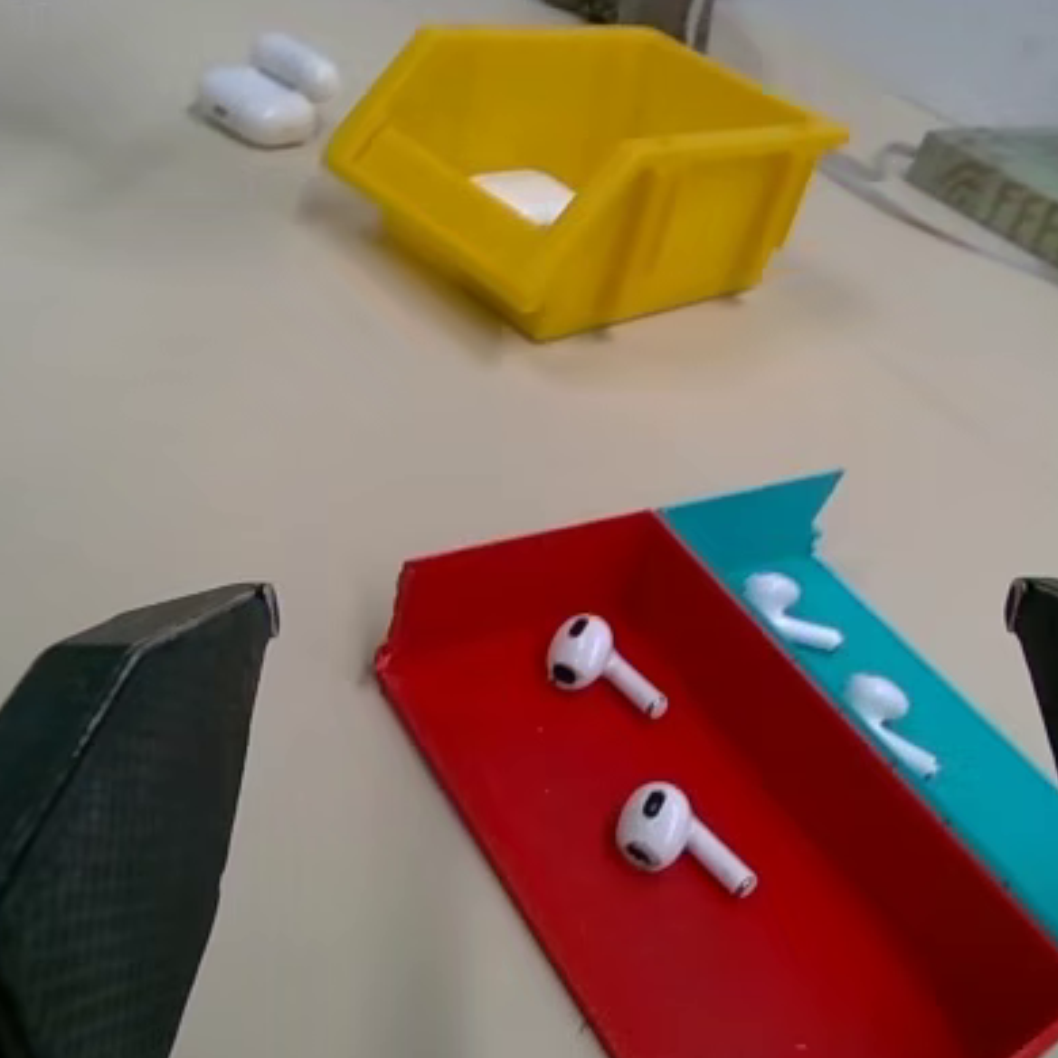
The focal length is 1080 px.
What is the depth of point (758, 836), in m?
0.26
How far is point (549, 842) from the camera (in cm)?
24.5
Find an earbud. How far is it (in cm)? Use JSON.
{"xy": [657, 828], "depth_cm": 24.3}
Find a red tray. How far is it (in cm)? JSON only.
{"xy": [801, 1032], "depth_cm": 22.5}
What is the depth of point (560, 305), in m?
0.40
